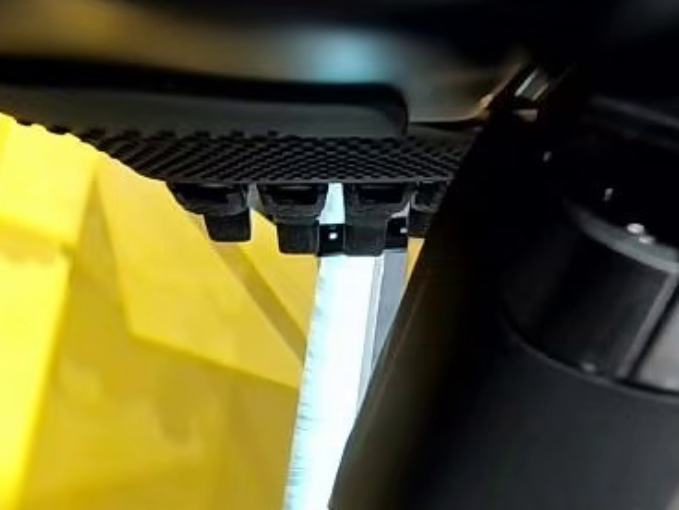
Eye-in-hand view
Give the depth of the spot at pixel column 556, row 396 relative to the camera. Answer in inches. 2in.
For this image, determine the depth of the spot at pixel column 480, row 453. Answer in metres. 0.06m.
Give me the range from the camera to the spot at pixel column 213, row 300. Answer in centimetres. 61cm.
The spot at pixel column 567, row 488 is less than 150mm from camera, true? Yes.
